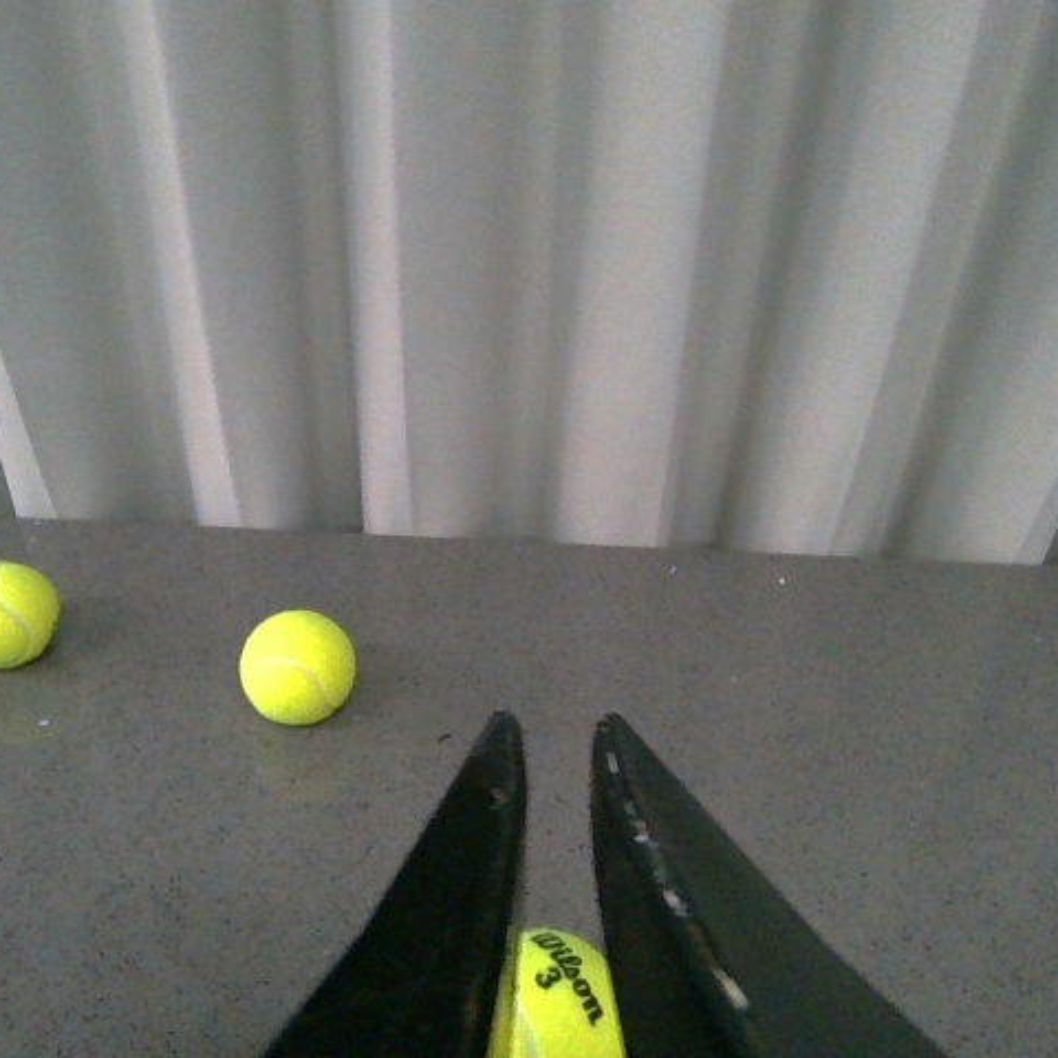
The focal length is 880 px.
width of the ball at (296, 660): 0.07m
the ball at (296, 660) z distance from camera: 0.50m
